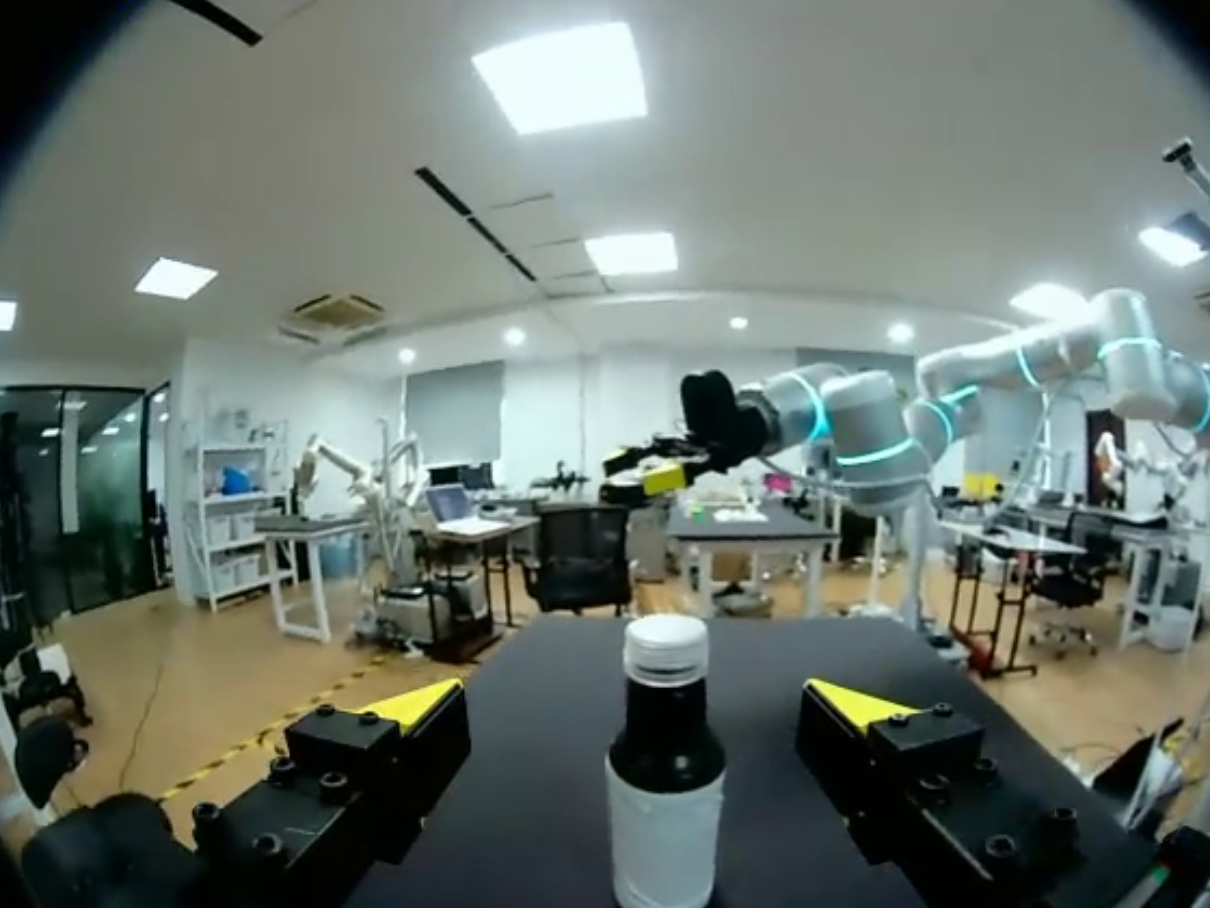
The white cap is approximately 37 millimeters in width.
